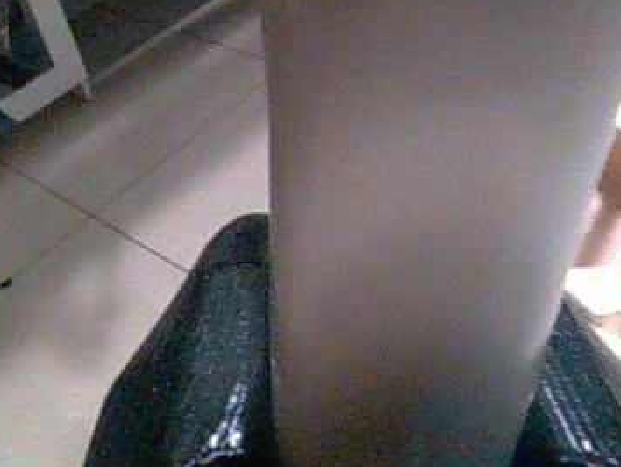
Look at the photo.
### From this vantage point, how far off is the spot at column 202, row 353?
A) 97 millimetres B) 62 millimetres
B

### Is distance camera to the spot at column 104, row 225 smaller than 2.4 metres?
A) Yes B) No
A

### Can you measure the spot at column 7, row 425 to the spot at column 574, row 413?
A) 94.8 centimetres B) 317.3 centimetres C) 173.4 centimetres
A

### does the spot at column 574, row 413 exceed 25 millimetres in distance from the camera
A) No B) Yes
B

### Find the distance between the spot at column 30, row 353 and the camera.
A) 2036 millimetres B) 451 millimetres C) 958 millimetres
C

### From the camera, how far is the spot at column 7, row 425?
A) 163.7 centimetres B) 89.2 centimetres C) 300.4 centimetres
B

